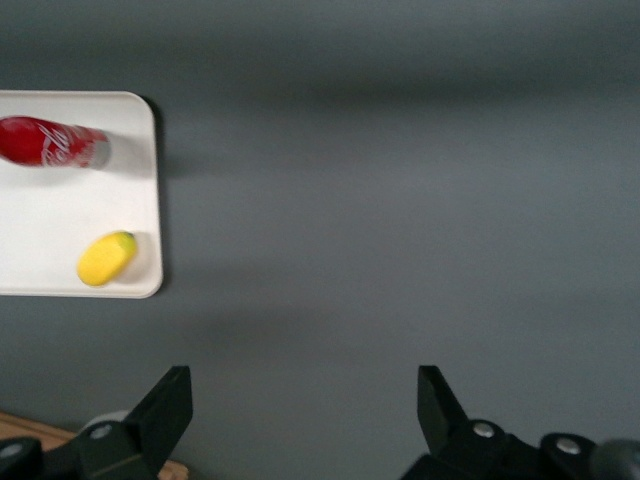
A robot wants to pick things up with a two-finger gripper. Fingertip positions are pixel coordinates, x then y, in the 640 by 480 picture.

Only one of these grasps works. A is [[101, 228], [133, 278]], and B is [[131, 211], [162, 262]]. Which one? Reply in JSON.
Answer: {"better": "A", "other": "misses"}

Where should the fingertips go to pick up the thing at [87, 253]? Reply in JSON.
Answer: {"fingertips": [[93, 239], [134, 273]]}

